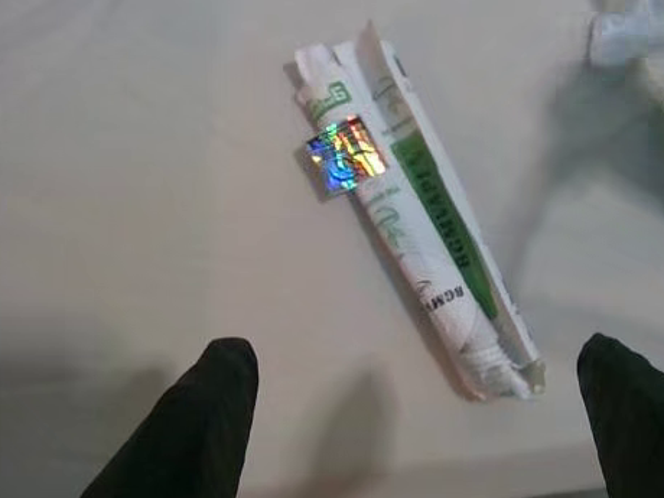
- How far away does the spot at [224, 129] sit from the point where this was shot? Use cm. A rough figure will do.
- 20 cm.
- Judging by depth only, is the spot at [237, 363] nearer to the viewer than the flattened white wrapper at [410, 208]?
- Yes.
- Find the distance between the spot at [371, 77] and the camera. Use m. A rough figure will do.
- 0.21 m.
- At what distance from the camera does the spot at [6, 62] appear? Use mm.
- 194 mm.
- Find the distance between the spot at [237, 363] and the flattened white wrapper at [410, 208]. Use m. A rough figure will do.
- 0.11 m.
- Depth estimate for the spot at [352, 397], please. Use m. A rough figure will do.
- 0.17 m.
